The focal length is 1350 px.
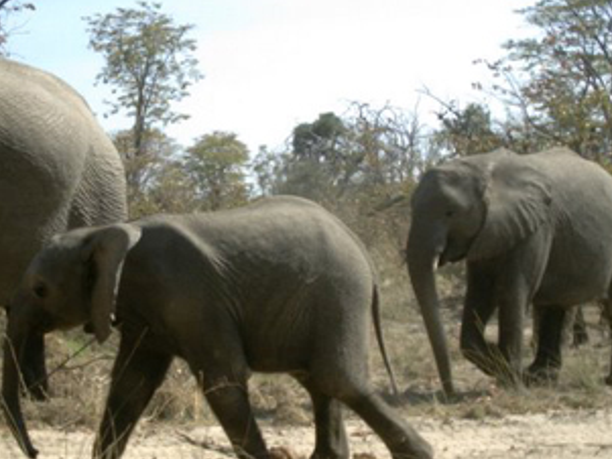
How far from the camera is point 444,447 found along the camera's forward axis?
9.53m

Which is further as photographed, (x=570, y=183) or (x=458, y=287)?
(x=458, y=287)

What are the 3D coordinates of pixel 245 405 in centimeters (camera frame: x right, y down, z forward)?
(-34, 99, 757)

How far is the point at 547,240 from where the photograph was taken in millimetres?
13106

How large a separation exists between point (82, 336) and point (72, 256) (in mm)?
5842

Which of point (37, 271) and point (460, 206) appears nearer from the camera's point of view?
point (37, 271)

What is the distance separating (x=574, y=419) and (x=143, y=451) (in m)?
3.71

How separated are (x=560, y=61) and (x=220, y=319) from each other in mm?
17809

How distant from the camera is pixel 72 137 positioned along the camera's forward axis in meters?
10.8

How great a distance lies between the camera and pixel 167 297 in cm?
752

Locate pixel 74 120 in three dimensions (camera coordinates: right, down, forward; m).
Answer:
(-1.89, -0.89, 10.91)

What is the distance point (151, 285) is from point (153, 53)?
862 inches

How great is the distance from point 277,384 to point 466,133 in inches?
478

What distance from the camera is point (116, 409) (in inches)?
310

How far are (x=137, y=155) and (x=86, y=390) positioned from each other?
43.9 ft

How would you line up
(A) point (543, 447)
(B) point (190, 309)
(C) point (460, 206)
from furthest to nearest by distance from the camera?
(C) point (460, 206) > (A) point (543, 447) > (B) point (190, 309)

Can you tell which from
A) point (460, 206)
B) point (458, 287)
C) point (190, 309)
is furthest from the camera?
point (458, 287)

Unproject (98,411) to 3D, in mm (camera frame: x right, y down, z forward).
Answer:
(-1584, 1392, 10200)

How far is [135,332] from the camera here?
7796mm

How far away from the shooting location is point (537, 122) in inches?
868

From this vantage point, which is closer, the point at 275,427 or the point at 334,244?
the point at 334,244

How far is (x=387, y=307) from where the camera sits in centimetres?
1786

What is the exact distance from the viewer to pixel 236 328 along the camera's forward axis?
773cm
